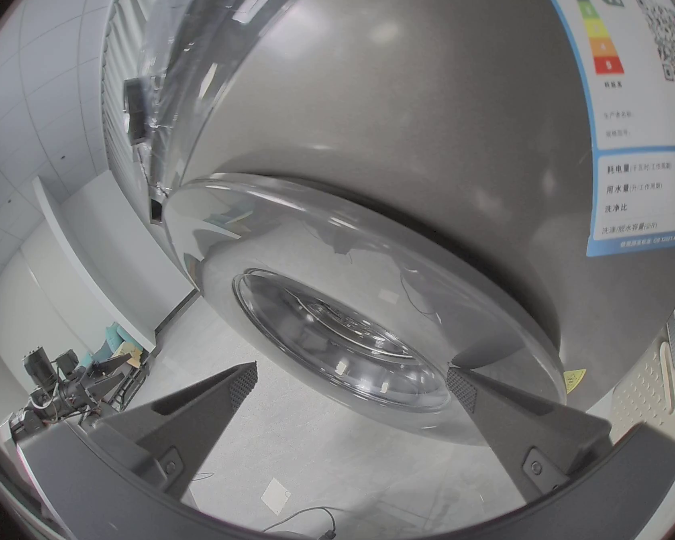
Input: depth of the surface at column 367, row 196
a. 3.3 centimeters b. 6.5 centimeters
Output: b.
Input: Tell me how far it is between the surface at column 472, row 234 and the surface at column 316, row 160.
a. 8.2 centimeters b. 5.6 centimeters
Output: b.
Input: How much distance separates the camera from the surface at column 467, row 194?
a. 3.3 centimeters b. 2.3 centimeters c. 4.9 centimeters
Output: c.
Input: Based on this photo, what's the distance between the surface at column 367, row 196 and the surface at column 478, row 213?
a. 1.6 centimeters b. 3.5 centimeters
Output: b.
